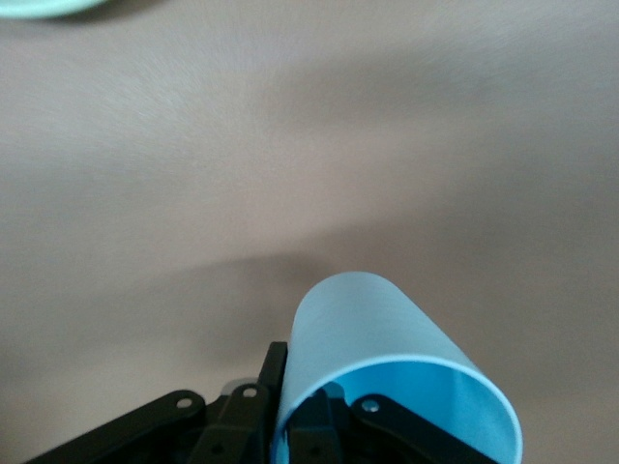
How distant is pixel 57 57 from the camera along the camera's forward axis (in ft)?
0.608

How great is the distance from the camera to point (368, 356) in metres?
0.106

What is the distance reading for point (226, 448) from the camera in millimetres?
86

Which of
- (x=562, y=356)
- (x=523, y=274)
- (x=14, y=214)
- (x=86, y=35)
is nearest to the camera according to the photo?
(x=86, y=35)

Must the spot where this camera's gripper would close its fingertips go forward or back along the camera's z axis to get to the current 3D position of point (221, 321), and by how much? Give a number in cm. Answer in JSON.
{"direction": "forward", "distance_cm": 7.9}

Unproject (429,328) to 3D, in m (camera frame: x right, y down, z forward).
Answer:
(0.041, 0.032, 0.129)

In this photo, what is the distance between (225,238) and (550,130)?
19.5 centimetres

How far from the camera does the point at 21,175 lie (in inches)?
8.09

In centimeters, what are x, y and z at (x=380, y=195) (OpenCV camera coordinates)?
(3.9, -2.3, 21.7)

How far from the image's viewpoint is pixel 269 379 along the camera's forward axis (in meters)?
0.130

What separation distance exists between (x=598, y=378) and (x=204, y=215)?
0.987ft

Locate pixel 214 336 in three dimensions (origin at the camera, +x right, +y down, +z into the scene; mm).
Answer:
(-65, 67, 248)

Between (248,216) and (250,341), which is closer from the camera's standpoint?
(248,216)

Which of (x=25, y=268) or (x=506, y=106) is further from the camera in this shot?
(x=25, y=268)

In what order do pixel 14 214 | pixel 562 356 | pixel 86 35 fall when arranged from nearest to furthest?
pixel 86 35 → pixel 14 214 → pixel 562 356

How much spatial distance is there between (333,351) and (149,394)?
20.5cm

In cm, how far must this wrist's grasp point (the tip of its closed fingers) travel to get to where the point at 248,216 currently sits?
9.6

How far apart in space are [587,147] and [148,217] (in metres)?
0.255

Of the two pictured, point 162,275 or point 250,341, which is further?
point 250,341

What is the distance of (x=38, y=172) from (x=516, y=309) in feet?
0.995

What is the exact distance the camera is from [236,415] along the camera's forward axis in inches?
4.03

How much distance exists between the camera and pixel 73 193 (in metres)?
0.210

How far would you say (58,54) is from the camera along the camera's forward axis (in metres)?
0.185

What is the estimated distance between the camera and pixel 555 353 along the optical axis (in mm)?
263

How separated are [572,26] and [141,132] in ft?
0.752

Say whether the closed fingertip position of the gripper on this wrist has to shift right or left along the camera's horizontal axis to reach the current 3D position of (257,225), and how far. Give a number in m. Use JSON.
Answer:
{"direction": "left", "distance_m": 0.022}

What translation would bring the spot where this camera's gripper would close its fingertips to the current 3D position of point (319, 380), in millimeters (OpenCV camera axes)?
(12, -21, -57)
